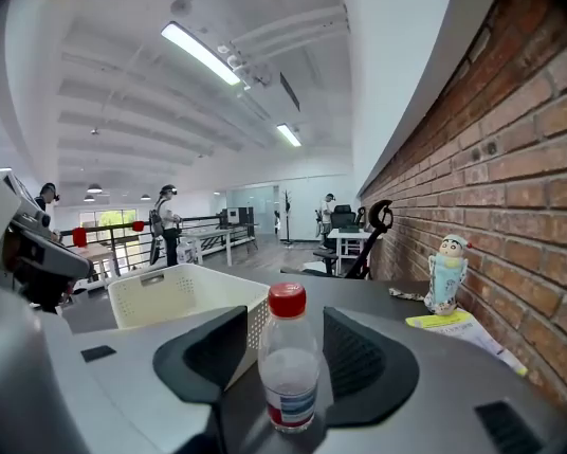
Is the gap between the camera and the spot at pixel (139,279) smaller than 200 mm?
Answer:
No
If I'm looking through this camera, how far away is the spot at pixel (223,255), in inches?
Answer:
158.5
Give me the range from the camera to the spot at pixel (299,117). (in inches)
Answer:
129.7
